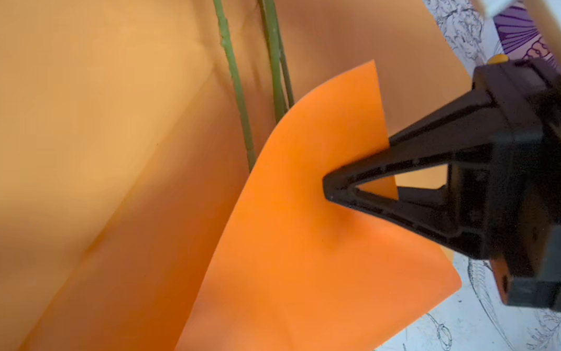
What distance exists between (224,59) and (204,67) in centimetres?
2.0

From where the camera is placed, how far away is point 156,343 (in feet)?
0.505

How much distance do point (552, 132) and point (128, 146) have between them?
17.9 cm

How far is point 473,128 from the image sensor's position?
0.571 feet

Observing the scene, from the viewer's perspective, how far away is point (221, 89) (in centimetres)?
22.5

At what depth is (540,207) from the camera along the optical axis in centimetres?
15.9

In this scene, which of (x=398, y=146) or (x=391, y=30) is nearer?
(x=398, y=146)

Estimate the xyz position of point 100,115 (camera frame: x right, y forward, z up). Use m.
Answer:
(-0.090, 0.164, 0.028)

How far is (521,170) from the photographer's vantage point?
0.556ft

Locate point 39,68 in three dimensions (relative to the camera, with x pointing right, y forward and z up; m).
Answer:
(-0.113, 0.149, 0.047)

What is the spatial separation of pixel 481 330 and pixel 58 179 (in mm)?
391

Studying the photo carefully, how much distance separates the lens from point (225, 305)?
7.29 inches

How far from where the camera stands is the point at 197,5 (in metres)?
0.230

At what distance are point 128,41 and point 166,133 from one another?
0.169ft

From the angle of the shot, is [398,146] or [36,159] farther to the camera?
[398,146]

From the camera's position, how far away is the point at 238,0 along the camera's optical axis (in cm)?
26.0

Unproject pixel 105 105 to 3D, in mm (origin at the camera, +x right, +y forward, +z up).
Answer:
(-89, 167, 34)

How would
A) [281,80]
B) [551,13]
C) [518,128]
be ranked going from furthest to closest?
[281,80] > [518,128] > [551,13]

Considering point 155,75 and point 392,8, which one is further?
point 392,8

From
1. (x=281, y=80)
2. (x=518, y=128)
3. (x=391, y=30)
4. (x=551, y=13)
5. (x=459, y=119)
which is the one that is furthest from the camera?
(x=391, y=30)

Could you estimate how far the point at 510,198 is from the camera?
176mm

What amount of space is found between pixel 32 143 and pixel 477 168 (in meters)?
0.194

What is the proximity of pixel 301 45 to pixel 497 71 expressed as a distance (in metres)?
0.138
